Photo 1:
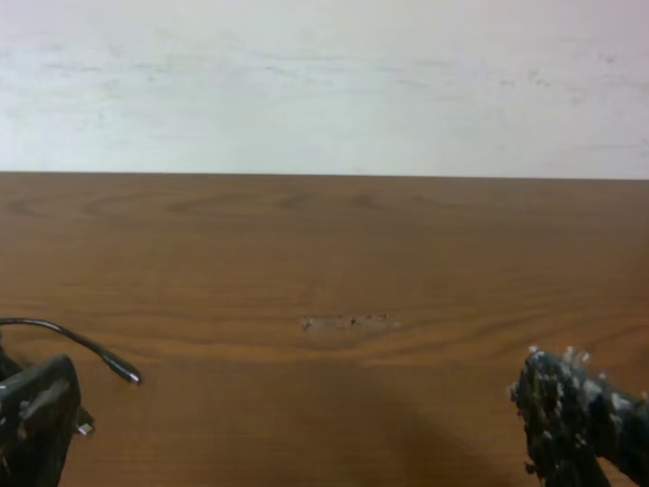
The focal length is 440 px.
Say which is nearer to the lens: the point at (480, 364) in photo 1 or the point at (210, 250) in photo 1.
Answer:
point at (480, 364) in photo 1
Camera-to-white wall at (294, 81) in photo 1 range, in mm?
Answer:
539
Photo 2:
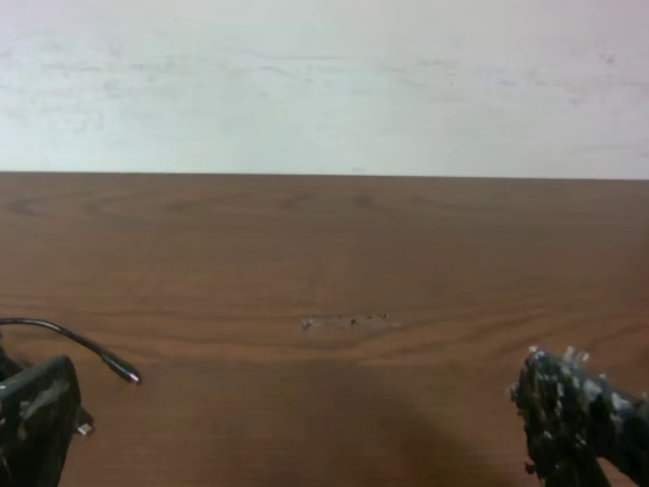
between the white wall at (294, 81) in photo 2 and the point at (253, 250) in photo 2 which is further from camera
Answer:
white wall at (294, 81) in photo 2
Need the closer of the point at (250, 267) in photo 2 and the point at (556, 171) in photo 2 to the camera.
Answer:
point at (250, 267) in photo 2
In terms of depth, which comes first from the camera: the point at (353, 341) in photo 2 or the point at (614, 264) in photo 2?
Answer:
point at (353, 341) in photo 2
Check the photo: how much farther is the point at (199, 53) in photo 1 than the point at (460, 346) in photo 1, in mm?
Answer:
165
